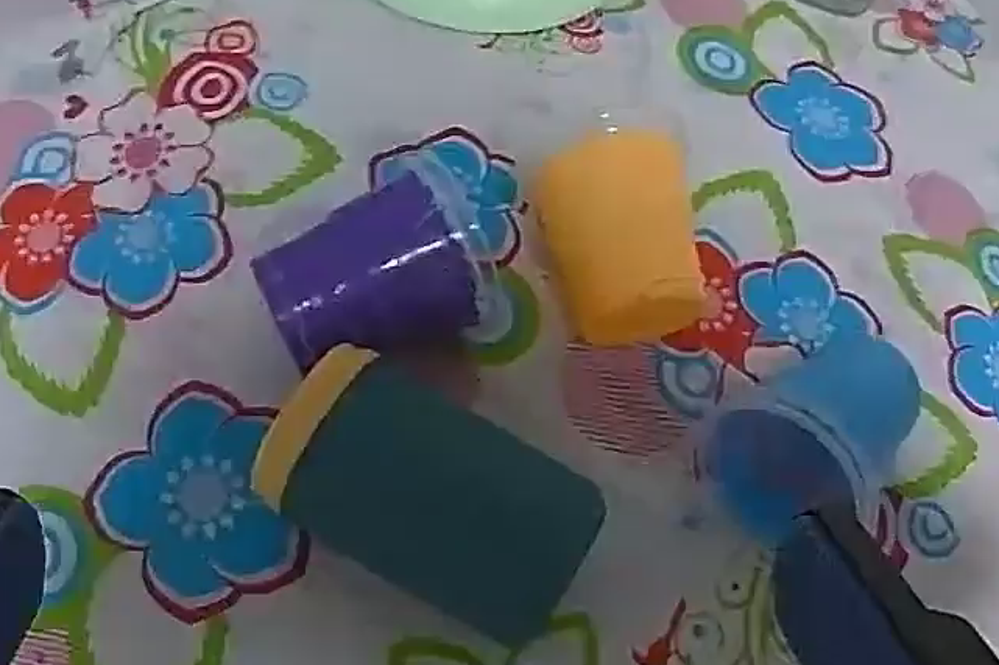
1. How far into the scene is the orange cup at (613, 195), counting from the camera?
(A) 92mm
(B) 185mm
(C) 374mm
(D) 45mm
(C)
2. How far into the scene is the blue cup at (847, 407), counting from the camera?
(A) 310mm
(B) 152mm
(A)
3. how wide would u say the orange cup at (613, 195) is
(A) 42mm
(B) 61mm
(B)
